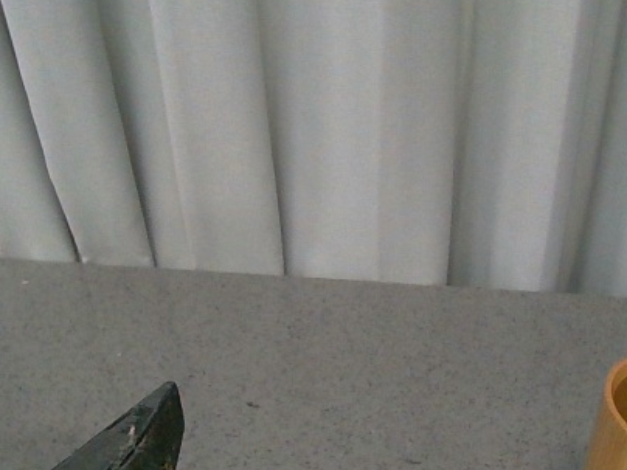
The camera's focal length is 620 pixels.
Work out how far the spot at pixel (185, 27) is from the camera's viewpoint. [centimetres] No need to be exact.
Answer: 53 cm
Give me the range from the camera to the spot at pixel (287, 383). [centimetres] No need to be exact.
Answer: 51 cm
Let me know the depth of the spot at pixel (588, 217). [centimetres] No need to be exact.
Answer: 60 cm
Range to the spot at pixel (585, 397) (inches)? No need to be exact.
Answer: 18 in
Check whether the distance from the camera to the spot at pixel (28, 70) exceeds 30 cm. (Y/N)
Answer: Y
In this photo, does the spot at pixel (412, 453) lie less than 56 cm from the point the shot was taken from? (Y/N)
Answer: Y
